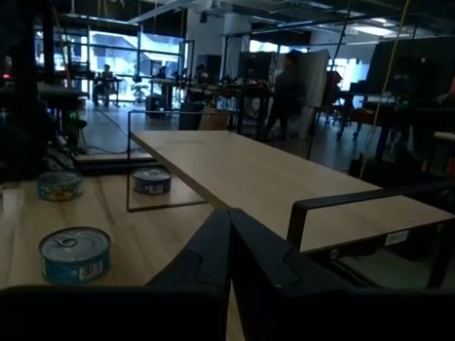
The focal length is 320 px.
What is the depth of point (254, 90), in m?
3.16
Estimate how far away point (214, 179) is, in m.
0.32
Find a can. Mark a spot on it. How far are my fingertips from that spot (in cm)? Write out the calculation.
Where the fingertips would meet: at (227, 221), depth ≈ 10.9 cm
Can: at (75, 247), depth ≈ 38.6 cm
Forward = object depth - fingertip depth = 38.6 - 10.9 = 27.7 cm
Right of the fingertips ≈ -15.9 cm
Down from the fingertips ≈ 8.0 cm
Straight-line distance = √(forward² + right² + down²) = √(27.7² + (-15.9)² + 8.0²) = 32.9 cm
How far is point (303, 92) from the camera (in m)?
3.12
